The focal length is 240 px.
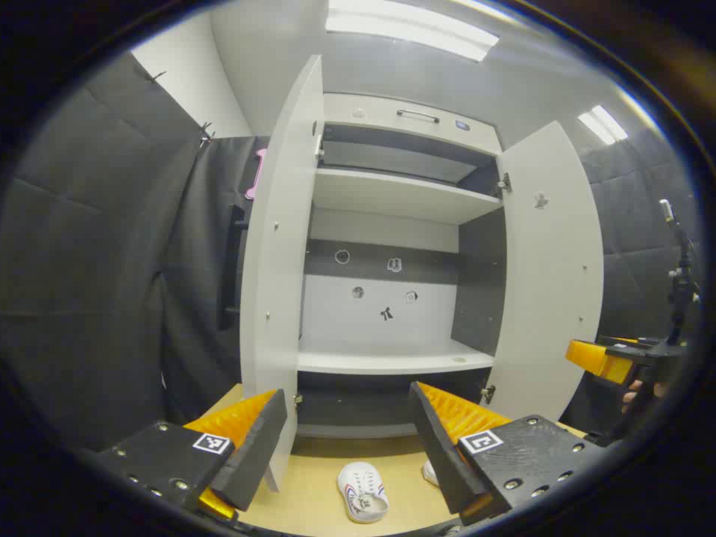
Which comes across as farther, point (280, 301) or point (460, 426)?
point (280, 301)

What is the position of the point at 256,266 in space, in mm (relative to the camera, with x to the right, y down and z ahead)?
(-86, -2, 191)

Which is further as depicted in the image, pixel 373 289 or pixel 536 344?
pixel 373 289

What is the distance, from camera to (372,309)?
752 millimetres

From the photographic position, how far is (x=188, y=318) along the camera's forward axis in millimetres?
727

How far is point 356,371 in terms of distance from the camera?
0.45 meters

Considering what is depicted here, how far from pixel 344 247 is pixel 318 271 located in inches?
4.79

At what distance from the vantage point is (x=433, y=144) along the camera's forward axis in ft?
2.04

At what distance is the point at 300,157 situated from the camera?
1.024 feet

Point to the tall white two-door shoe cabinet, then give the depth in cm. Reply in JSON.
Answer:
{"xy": [392, 194], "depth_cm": 62.6}

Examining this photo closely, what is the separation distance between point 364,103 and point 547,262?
2.328 feet

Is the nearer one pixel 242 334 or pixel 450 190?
pixel 242 334

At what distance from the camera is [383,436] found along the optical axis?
0.42 metres

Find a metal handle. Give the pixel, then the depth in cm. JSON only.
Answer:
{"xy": [418, 114], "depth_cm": 58.1}

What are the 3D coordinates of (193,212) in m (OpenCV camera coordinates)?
(-0.665, -0.264, 0.777)

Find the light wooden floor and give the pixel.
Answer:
(318, 500)

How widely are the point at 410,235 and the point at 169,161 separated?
1.05 meters

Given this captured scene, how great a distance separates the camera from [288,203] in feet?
0.93

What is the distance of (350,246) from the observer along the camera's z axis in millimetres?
757

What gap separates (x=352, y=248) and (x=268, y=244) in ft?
1.80
